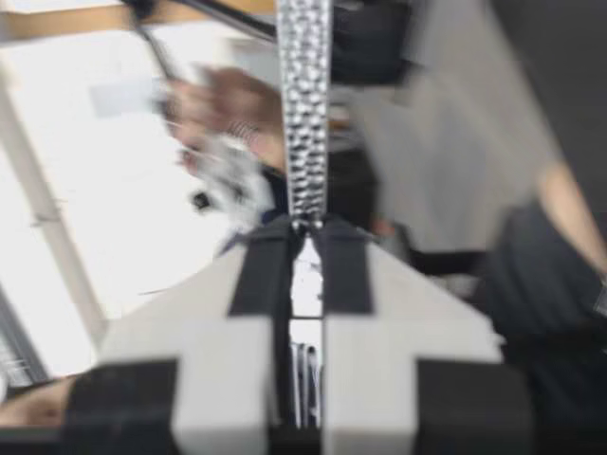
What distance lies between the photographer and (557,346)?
19.21 inches

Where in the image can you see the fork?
(305, 105)
